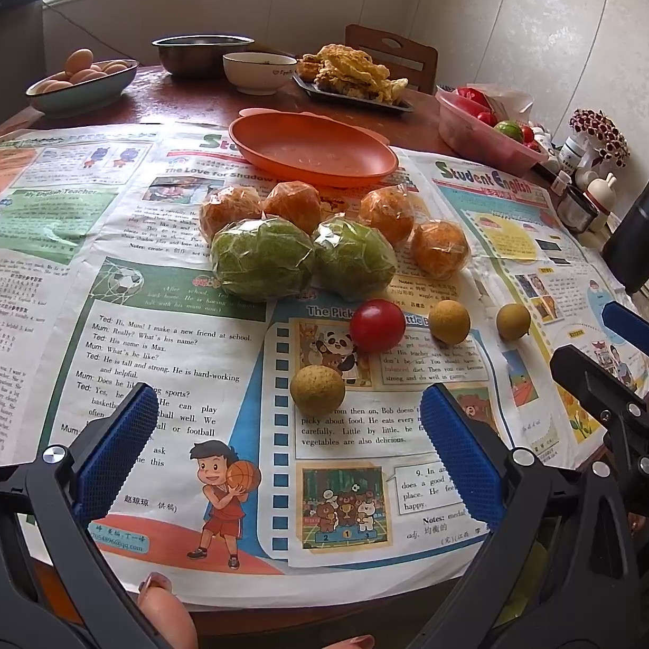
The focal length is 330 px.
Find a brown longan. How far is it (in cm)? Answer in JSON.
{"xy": [317, 391], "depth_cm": 13.3}
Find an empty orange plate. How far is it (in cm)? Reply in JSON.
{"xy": [314, 148], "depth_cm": 31.1}
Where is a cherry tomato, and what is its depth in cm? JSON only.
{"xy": [378, 326], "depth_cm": 15.8}
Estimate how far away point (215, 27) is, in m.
0.89
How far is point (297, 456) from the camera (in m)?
0.13
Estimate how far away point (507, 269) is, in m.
0.25
